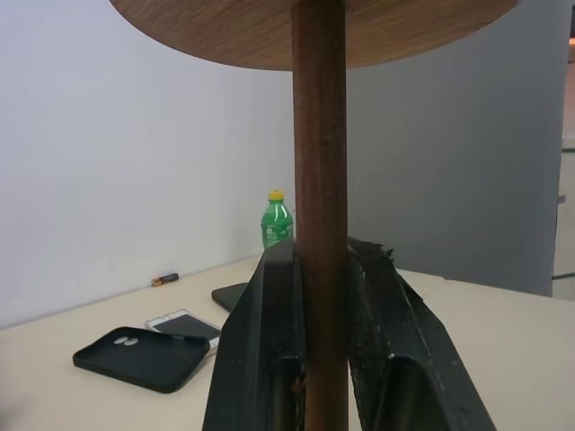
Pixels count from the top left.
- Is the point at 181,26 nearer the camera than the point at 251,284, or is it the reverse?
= point at 251,284
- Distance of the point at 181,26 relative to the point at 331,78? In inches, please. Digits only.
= 2.1
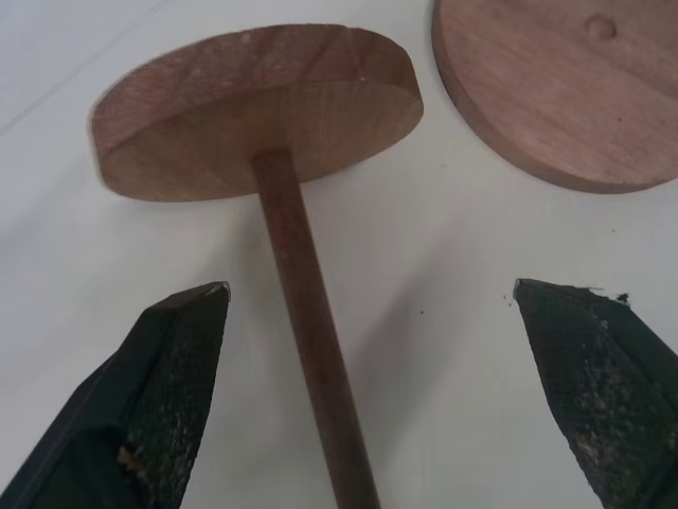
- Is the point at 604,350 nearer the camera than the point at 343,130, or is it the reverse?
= point at 604,350
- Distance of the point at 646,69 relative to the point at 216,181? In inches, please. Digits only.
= 7.3
